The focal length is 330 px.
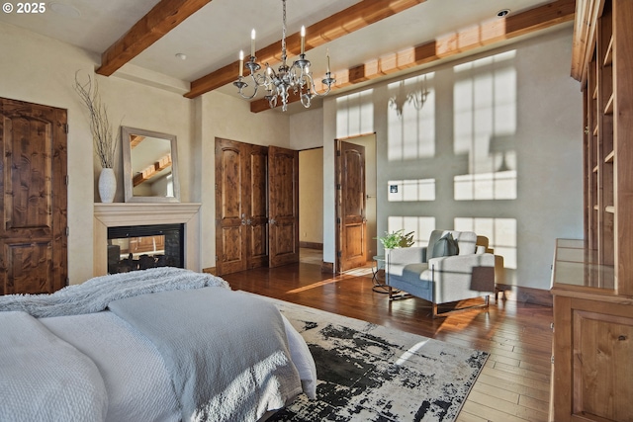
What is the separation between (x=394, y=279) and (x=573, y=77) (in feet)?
9.79

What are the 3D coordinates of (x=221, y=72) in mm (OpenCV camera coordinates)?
(-1382, -2005, 4711)

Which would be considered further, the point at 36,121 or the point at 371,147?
the point at 371,147

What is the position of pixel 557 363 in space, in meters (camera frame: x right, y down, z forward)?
(1.15, 0.73, 1.55)

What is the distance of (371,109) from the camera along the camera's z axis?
5.26m

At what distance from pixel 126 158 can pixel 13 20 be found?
72.2 inches

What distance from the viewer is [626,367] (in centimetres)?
141

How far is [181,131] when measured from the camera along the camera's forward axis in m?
5.41

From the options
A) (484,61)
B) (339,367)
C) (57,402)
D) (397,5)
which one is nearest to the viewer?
(57,402)

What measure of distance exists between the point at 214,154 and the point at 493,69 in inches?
169

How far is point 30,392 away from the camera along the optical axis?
1.01 meters

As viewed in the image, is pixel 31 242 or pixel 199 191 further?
pixel 199 191

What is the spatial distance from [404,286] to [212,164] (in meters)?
3.69

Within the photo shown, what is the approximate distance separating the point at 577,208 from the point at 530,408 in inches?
104

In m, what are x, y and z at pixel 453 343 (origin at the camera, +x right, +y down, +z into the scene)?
(1.16, 1.12, 2.74)

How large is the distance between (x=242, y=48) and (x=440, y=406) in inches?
167

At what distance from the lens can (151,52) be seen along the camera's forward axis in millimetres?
4266

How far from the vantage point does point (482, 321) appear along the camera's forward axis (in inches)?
129

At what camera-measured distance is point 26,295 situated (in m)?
1.96

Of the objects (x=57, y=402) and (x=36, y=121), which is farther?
(x=36, y=121)

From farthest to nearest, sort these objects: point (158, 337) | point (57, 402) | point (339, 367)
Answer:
point (339, 367) > point (158, 337) > point (57, 402)

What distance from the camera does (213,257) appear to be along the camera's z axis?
18.2 ft

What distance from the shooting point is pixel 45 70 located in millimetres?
3814
